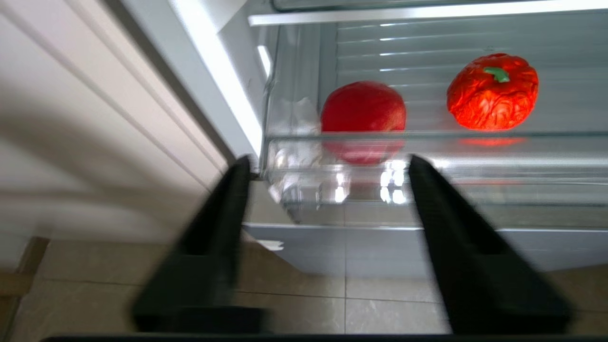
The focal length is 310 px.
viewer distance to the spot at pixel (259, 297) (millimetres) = 993
